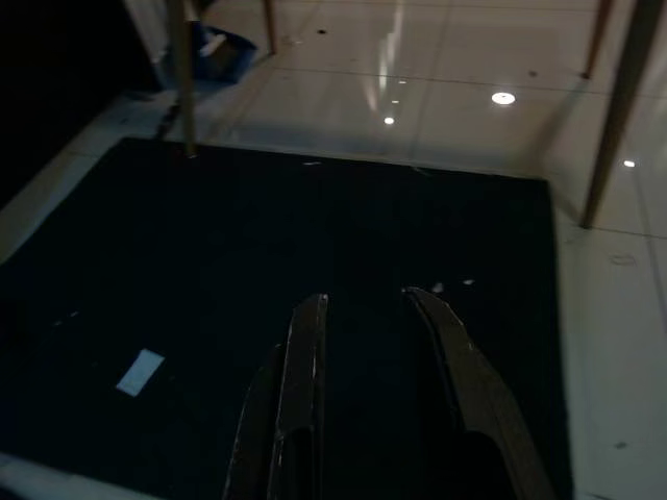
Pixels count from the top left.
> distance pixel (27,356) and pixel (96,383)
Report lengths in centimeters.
18.3
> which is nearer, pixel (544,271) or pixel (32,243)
pixel (544,271)
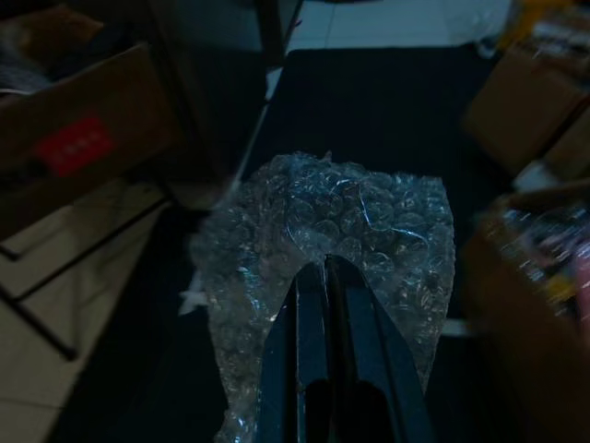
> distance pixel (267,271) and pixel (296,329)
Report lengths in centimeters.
5.2
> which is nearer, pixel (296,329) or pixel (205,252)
pixel (296,329)
